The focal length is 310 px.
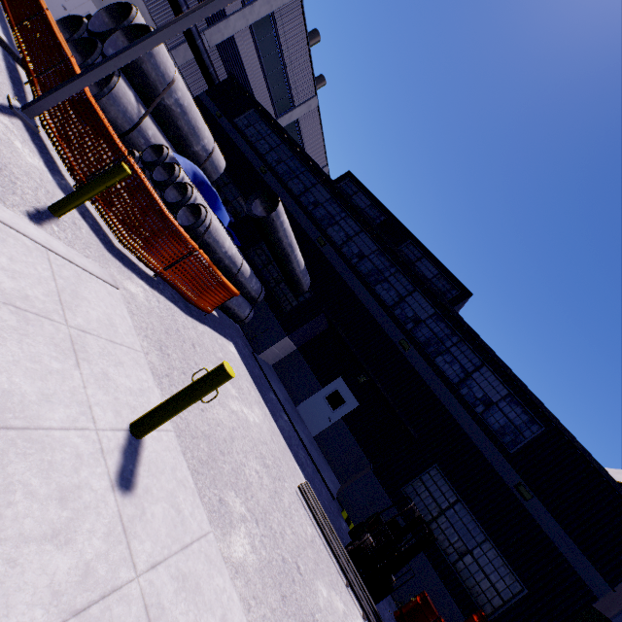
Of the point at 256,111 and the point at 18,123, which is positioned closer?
the point at 18,123

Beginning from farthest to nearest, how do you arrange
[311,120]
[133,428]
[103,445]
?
[311,120] → [133,428] → [103,445]

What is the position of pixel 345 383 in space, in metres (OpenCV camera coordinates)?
(1.58, 3.31, 14.23)

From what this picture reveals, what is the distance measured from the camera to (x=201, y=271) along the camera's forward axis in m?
8.09

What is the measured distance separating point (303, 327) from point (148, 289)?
773cm

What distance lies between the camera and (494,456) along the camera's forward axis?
10531mm

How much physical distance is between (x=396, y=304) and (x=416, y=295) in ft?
3.08

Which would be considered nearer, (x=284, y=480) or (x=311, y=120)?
(x=284, y=480)

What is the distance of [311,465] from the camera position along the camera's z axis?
1061cm

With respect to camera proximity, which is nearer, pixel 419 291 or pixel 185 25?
pixel 185 25

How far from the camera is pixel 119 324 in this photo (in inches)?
173

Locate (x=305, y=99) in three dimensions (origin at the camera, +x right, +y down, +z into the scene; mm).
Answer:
(-483, -19116, 28125)

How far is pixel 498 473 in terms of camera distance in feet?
33.9

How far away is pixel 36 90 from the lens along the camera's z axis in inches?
276

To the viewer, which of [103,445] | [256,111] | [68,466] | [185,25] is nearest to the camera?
[68,466]

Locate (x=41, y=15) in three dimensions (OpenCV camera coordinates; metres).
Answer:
(-7.37, -8.09, 8.50)

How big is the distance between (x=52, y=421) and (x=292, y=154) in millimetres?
17862

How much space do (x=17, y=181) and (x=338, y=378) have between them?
12383mm

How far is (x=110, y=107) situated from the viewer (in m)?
10.0

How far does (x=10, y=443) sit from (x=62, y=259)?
2777mm

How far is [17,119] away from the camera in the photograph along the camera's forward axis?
5.80 metres

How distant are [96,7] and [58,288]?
23282 millimetres

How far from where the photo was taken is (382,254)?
14.2m
